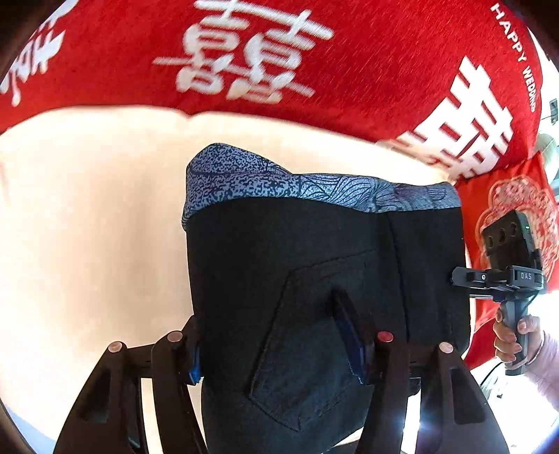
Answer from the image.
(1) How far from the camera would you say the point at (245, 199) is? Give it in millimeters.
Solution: The depth is 115 millimeters.
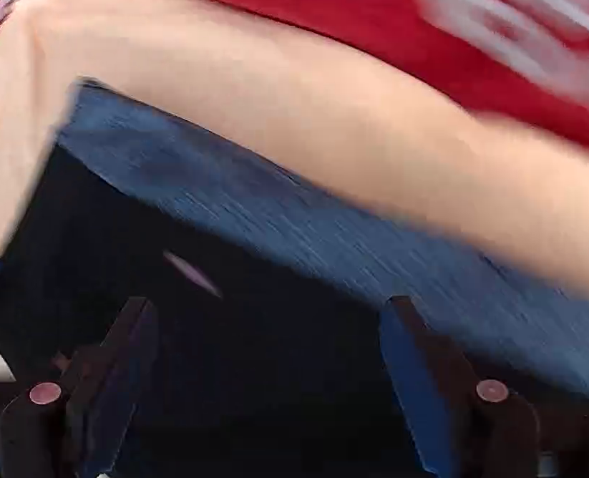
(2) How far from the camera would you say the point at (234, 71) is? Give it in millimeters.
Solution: The depth is 252 millimeters.
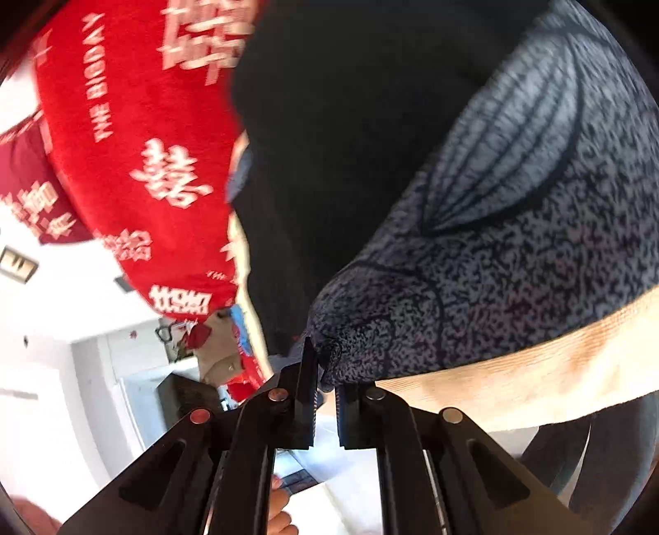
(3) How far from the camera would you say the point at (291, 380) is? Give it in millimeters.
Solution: The depth is 92 millimeters.
